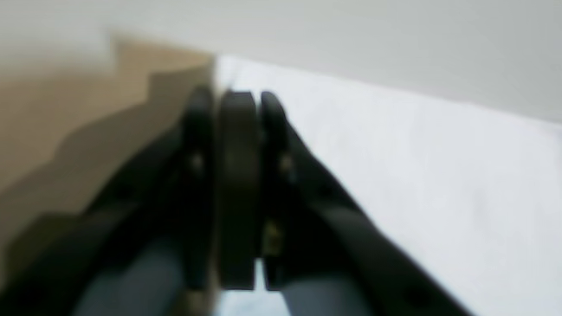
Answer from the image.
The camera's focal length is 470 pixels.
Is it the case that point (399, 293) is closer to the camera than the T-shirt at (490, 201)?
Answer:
Yes
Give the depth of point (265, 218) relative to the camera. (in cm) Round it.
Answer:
10 centimetres
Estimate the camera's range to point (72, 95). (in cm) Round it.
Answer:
10 centimetres
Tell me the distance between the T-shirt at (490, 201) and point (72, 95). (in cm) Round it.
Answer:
14 centimetres
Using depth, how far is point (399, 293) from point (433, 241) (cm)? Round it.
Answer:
9 centimetres
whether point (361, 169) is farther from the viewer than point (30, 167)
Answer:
Yes
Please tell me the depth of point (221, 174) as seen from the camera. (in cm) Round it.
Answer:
10 centimetres
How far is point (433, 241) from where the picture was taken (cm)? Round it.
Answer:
16 centimetres
